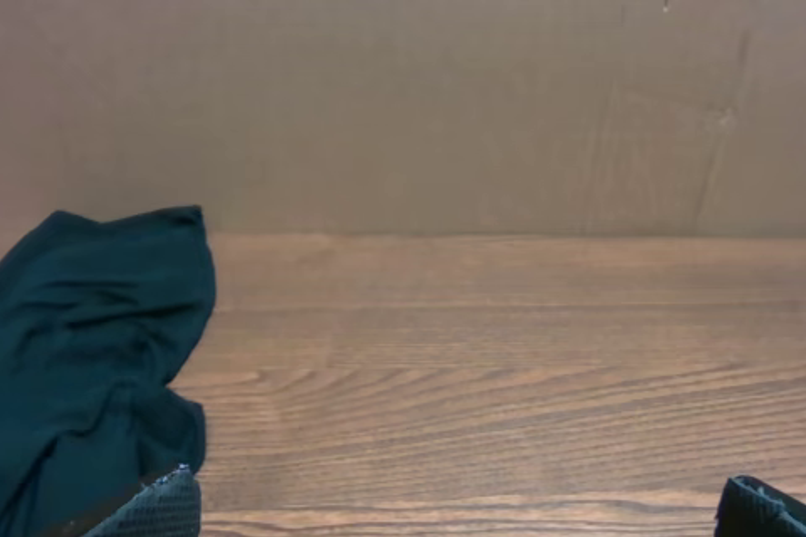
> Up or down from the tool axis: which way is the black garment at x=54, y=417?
down
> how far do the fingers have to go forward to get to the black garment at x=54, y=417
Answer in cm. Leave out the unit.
16.9
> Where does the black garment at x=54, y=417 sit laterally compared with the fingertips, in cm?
22.5 left
